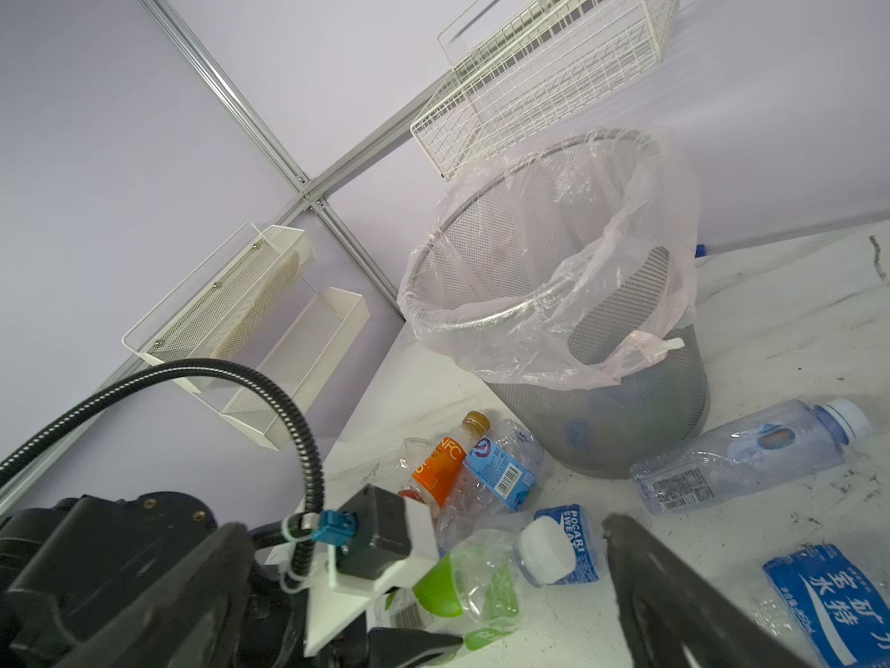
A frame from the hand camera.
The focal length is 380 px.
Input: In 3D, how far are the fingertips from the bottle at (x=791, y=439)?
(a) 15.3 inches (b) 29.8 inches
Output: a
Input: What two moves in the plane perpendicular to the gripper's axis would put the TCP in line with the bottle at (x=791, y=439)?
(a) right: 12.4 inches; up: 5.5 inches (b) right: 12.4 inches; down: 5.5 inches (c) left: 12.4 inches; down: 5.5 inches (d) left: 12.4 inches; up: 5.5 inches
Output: b
